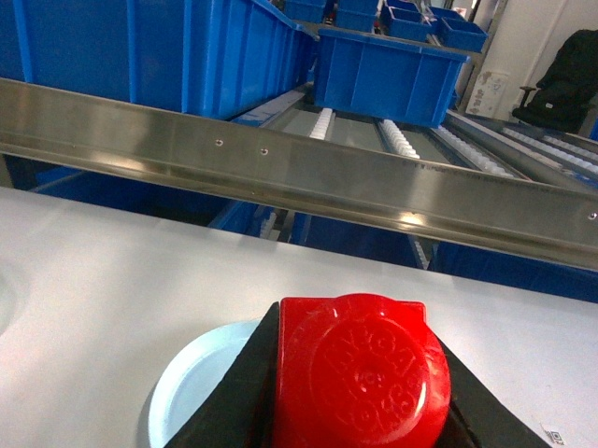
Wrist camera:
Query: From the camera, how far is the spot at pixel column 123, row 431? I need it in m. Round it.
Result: Approx. 0.31m
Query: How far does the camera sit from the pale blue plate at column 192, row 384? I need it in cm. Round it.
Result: Approx. 35cm
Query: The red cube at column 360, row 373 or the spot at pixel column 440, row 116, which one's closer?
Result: The red cube at column 360, row 373
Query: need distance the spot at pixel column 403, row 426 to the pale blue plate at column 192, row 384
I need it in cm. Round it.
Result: Approx. 34cm
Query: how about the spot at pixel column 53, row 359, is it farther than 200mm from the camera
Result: Yes
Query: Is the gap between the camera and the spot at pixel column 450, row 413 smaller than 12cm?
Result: Yes
